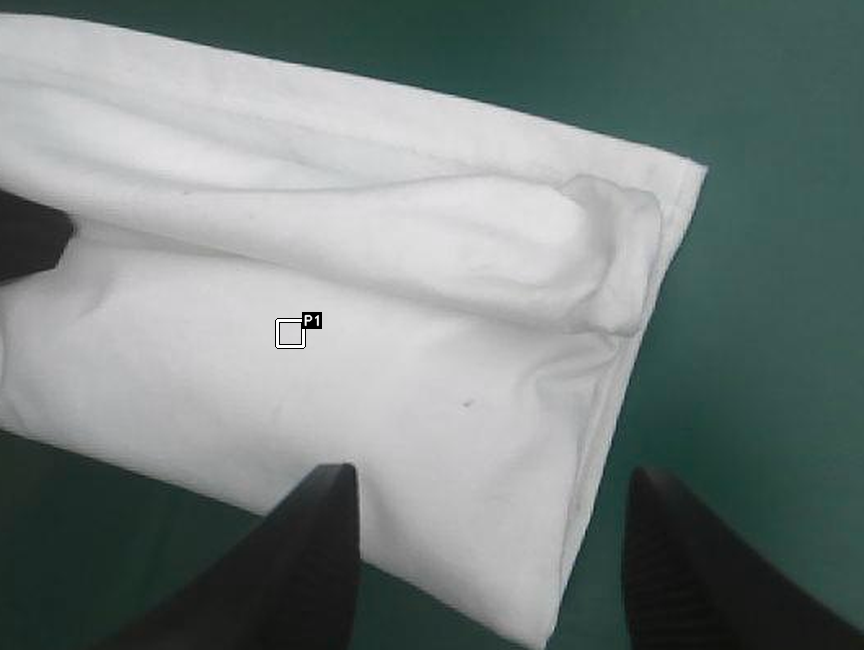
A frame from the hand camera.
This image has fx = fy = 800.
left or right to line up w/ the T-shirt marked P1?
left
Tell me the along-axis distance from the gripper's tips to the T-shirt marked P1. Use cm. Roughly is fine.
13
